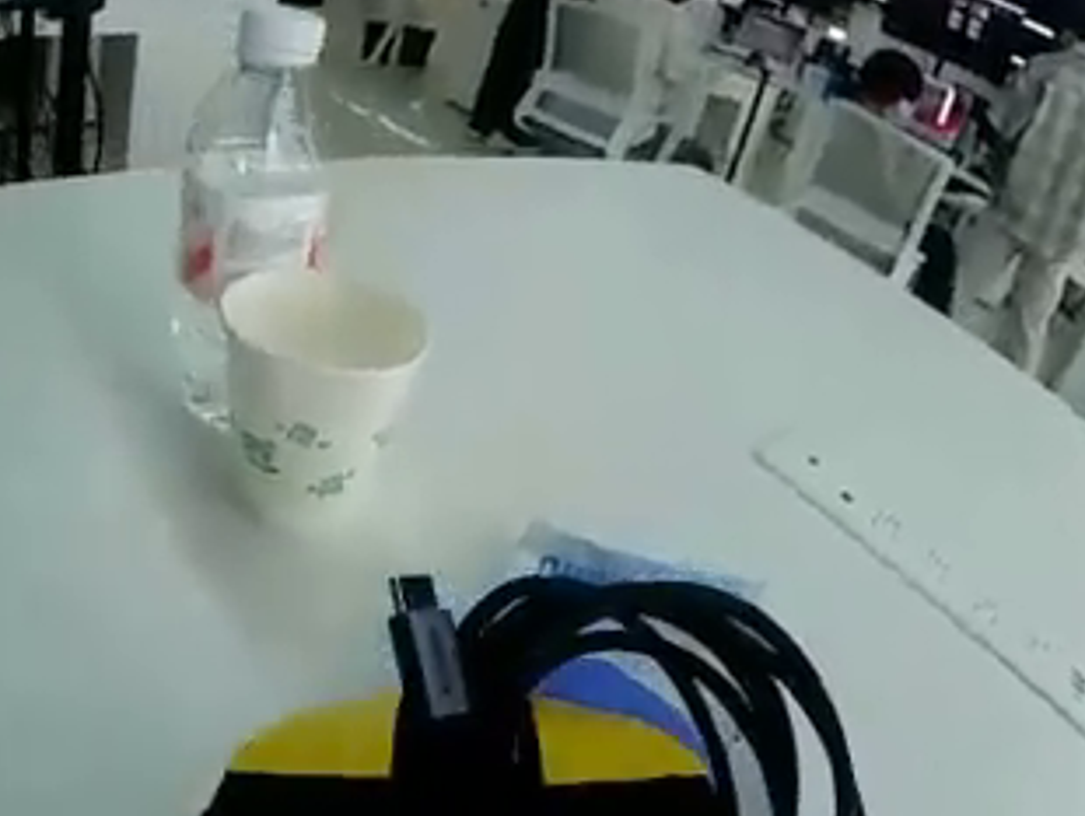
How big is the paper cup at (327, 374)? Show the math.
Real size ≈ 9.1 cm
Endpoints: (320, 276), (339, 513)
Size in pixels = √((339 - 320)² + (513 - 276)²) = 238 px
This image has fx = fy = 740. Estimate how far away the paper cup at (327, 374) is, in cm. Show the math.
Distance from the camera = focal length · real size / size in pixels = 740 · 9.1 / 238 = 28.3 cm
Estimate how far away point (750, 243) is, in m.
0.773
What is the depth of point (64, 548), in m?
0.238
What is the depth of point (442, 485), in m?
0.325
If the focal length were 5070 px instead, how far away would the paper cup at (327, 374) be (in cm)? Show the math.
Distance from the camera = focal length · real size / size in pixels = 5070 · 9.1 / 238 = 193.9 cm
